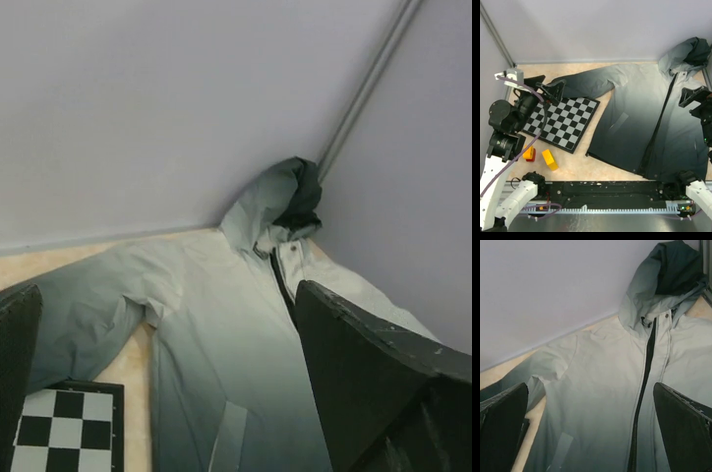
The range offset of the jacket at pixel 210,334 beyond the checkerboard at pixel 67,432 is 7.5 inches.
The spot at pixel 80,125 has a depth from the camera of 25.0 inches.
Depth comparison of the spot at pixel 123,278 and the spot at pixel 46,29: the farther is the spot at pixel 123,278.
